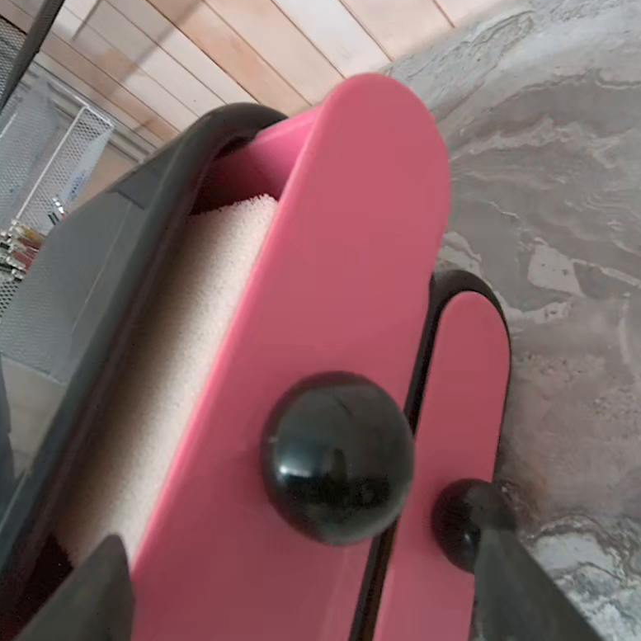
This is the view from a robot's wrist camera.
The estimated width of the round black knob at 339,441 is 0.030 meters.
